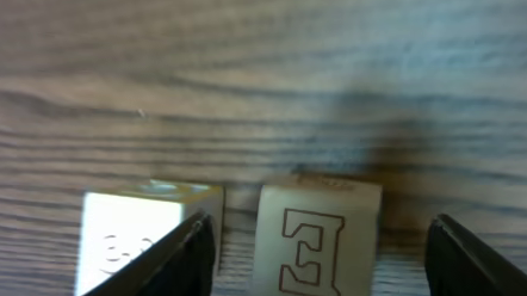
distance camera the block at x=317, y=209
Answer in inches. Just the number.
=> 3.8
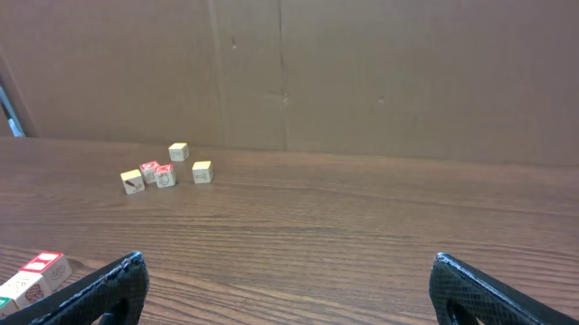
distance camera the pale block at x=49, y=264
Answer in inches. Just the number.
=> 12.7
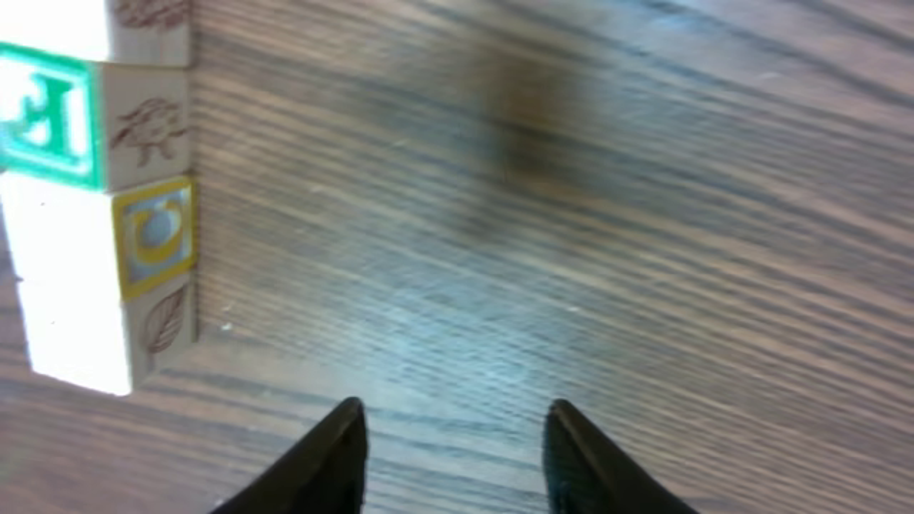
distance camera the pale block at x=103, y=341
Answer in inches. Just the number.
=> 4.9
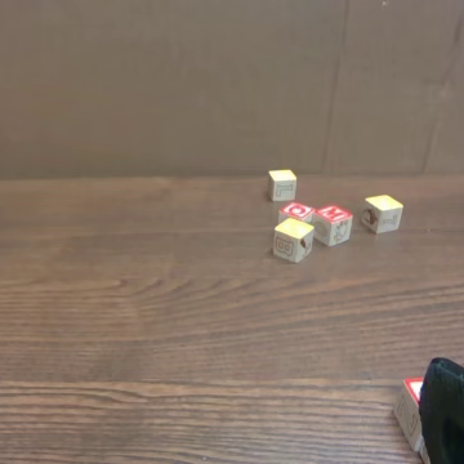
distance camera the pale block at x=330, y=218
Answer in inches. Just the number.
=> 17.2
